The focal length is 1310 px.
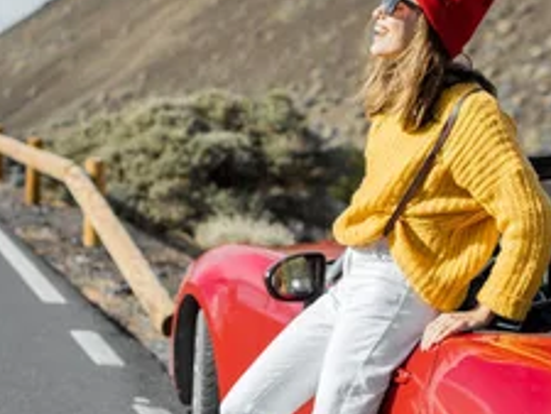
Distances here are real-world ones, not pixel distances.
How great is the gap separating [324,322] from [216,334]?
125 cm

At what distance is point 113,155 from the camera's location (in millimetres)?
17716

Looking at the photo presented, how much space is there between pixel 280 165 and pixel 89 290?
8.40m

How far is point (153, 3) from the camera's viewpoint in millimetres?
76687

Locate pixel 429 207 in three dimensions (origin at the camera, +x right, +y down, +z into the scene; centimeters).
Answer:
(39, 0, 339)

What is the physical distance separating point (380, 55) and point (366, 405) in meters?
0.92

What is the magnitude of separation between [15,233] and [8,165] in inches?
261

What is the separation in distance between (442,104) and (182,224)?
1292cm

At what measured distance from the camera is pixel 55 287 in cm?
958

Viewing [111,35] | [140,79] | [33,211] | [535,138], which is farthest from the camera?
[111,35]

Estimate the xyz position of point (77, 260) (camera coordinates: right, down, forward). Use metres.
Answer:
(-1.72, 0.47, 11.29)

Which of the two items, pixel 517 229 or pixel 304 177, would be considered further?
pixel 304 177

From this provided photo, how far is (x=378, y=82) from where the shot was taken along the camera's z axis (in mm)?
3488

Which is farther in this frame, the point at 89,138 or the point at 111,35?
the point at 111,35

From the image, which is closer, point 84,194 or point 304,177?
point 84,194

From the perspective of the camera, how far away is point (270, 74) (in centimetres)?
5382

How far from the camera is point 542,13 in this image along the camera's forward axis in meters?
48.5

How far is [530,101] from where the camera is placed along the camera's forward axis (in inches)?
1626

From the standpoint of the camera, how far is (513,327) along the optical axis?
344 cm

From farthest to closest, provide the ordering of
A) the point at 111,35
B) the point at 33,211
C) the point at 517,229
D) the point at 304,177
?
the point at 111,35 > the point at 304,177 > the point at 33,211 > the point at 517,229

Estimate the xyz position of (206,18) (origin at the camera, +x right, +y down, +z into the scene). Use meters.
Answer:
(-3.47, -9.44, 66.21)

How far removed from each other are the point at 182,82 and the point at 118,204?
4334cm

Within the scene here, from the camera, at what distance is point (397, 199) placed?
3.42m
